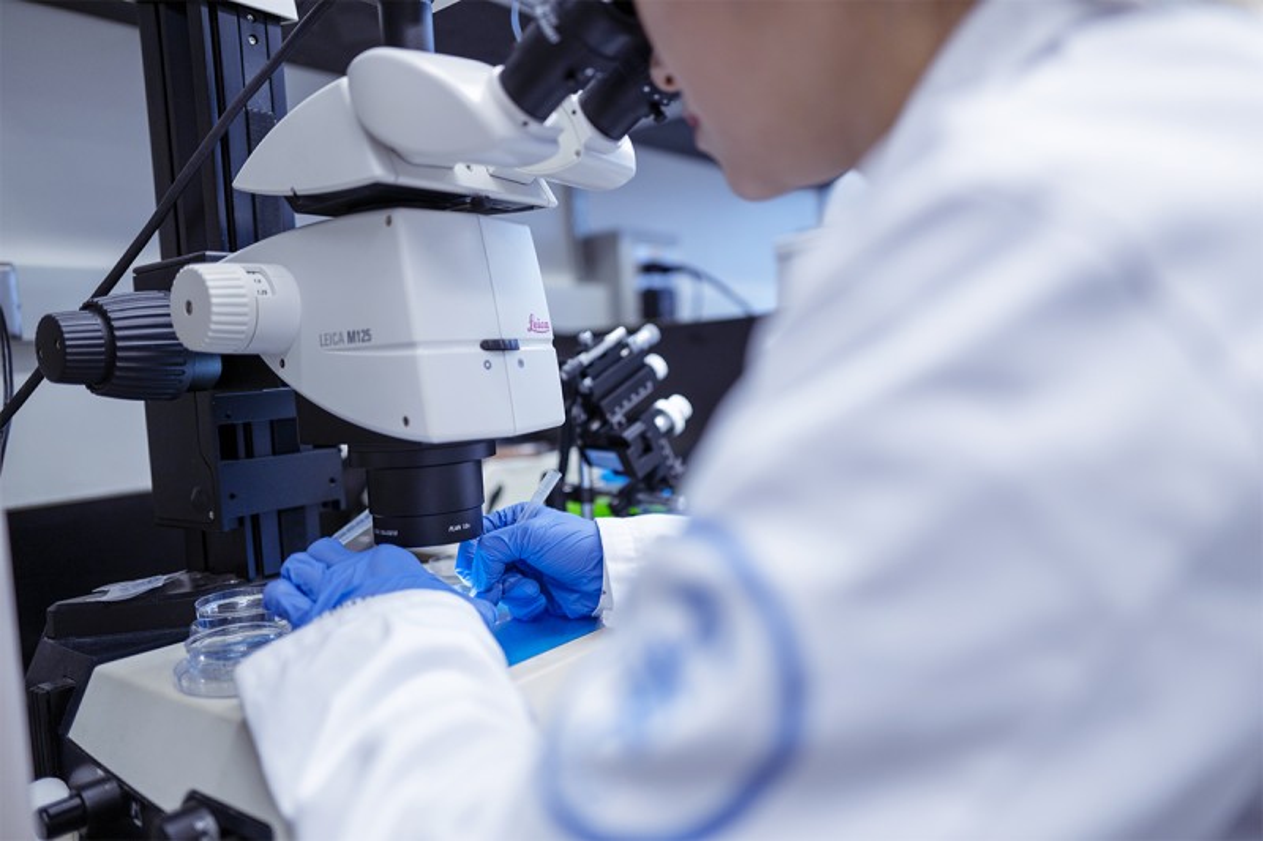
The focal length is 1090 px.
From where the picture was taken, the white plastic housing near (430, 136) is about fifty-one centimetres away.
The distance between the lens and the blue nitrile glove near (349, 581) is fifty-two centimetres.
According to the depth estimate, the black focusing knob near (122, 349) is sixty centimetres from the camera.
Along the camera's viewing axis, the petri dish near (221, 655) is fifty-three centimetres out.
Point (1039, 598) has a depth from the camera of twenty-eight centimetres.
